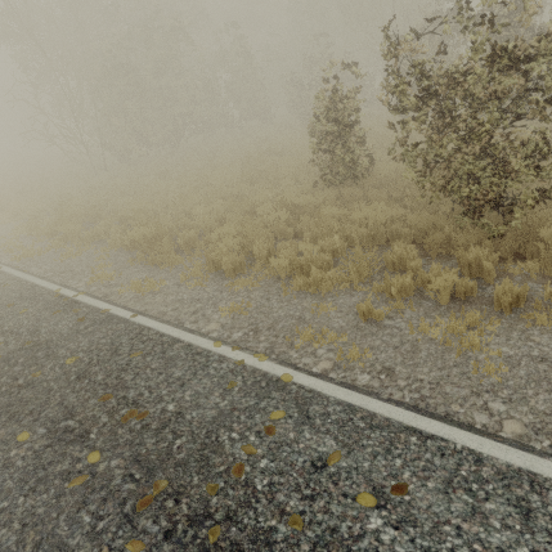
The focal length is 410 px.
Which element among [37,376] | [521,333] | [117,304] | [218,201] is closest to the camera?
[521,333]

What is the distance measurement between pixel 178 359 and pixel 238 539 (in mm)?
2572

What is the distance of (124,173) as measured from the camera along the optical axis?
18.4 meters

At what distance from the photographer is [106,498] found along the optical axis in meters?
3.60

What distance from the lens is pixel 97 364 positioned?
5.51m

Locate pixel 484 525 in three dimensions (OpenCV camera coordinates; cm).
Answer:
(141, 168, 281)

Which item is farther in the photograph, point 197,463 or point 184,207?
point 184,207

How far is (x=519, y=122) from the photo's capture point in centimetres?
1334

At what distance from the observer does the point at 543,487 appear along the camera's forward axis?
2965 millimetres

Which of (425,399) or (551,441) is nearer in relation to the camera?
(551,441)

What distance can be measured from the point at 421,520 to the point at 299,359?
2354 mm

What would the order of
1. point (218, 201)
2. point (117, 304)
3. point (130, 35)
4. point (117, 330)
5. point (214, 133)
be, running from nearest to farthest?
point (117, 330)
point (117, 304)
point (218, 201)
point (130, 35)
point (214, 133)

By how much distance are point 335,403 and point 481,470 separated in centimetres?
139

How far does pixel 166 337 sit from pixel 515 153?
5.82m

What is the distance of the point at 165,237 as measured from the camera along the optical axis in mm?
8697

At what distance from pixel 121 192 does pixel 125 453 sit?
1317 cm

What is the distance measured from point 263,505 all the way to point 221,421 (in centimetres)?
105

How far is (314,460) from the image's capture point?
3.54 m

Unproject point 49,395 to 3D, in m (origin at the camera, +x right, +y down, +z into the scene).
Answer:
(-2.66, 1.40, 5.08)

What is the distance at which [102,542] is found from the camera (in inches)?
128

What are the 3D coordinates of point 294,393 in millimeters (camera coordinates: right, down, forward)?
(196, 1211, 4351)

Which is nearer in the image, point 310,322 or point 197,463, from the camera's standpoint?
point 197,463

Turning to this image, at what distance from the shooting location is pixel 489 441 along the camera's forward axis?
339 centimetres
